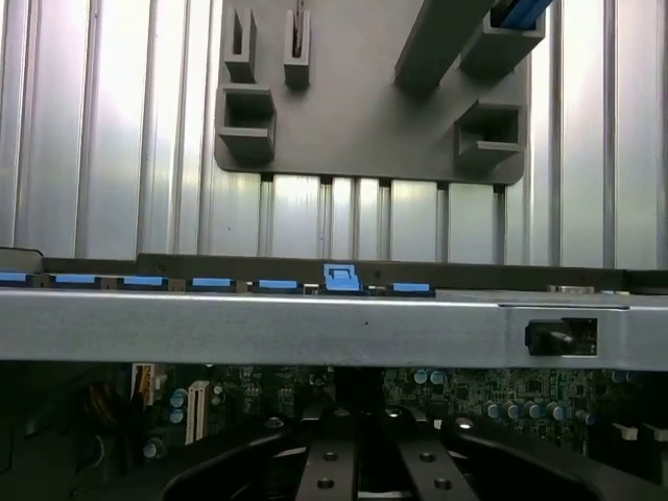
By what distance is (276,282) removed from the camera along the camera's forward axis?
12.5cm

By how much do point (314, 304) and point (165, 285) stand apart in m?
0.049

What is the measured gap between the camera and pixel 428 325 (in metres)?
0.105

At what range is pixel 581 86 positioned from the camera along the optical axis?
0.963 ft

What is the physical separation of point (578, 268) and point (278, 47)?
9.79 inches

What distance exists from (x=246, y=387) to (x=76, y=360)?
159 millimetres

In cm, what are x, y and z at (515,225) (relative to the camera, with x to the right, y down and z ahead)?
(12.7, -2.1, 28.5)

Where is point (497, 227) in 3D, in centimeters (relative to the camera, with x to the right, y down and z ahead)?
(11.4, -2.0, 28.5)

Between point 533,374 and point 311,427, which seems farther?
point 533,374

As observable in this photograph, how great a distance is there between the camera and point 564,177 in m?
0.289

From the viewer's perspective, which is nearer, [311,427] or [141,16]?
[311,427]

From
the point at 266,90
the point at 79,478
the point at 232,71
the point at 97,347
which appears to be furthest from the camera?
the point at 232,71

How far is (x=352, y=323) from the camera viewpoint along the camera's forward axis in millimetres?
104

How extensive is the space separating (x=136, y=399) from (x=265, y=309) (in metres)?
0.147

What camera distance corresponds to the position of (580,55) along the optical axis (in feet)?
0.967

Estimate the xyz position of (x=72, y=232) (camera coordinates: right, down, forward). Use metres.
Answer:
(-0.173, -0.016, 0.271)

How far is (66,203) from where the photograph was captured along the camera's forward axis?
0.894ft

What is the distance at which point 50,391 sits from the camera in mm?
169

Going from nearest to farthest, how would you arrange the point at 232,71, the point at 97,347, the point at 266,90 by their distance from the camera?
the point at 97,347, the point at 266,90, the point at 232,71

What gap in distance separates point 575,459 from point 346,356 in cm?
5.4

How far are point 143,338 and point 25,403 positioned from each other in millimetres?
95

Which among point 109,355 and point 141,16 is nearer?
point 109,355

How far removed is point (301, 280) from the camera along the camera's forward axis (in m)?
0.256
